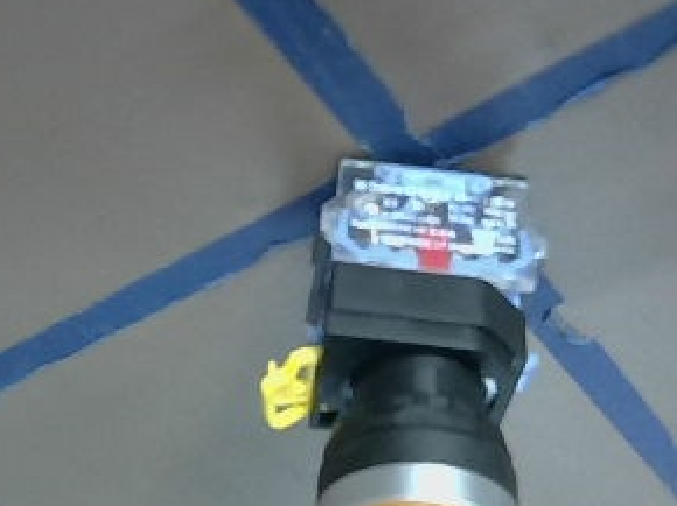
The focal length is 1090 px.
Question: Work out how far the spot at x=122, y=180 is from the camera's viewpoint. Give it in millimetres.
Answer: roughly 184 mm

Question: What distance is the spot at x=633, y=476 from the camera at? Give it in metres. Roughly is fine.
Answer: roughly 0.28 m

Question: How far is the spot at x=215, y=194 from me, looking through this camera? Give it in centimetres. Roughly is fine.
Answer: roughly 19 cm

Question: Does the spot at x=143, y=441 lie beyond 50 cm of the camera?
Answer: no

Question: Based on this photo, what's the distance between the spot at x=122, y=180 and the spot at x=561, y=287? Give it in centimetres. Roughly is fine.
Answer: roughly 9 cm

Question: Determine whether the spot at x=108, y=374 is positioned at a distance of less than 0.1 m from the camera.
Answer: no

